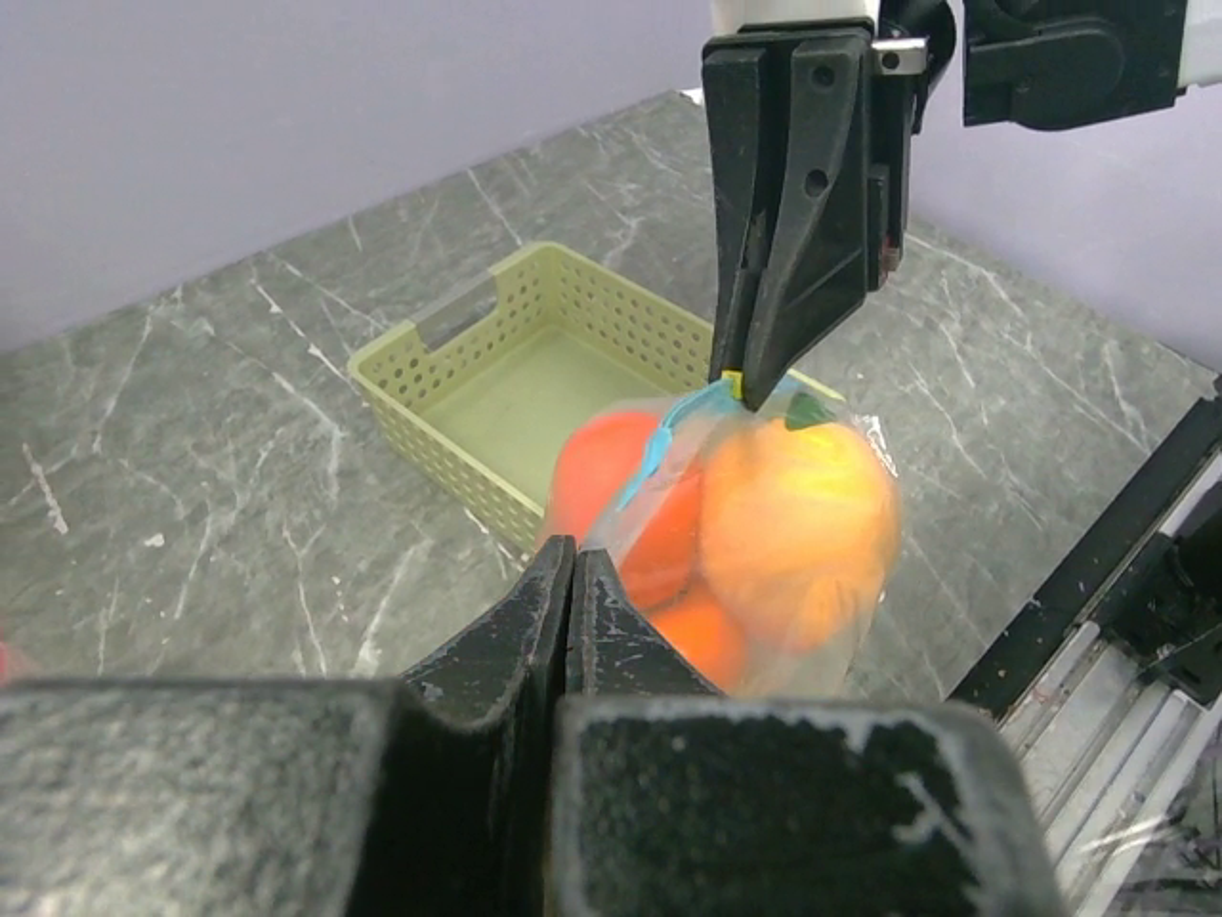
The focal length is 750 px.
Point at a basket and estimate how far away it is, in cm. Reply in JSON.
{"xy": [478, 390], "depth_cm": 61.6}
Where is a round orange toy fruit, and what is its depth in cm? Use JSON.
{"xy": [799, 514], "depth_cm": 25.6}
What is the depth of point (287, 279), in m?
0.70
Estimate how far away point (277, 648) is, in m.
0.47
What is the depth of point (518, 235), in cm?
76.3
